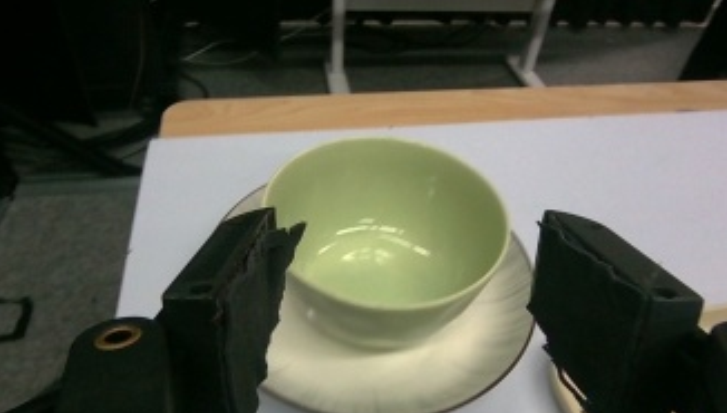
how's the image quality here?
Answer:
it's a bit soft and grainy, with the table lit well enough but the background quite dark.
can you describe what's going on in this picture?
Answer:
a light green bowl sits on a pale plate with a dark rim, on a table with a white covering and a wooden edge. two dark gripper fingers reach in from either side of the bowl. behind the table there's a dim floor with some cables and light-coloured legs of furniture.
Out of point <230, 280> and the point @ <389, 231>, which one is the farther away?
Answer:
point @ <389, 231>
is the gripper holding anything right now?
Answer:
no, its fingers are open and it doesn't seem to be gripping anything.
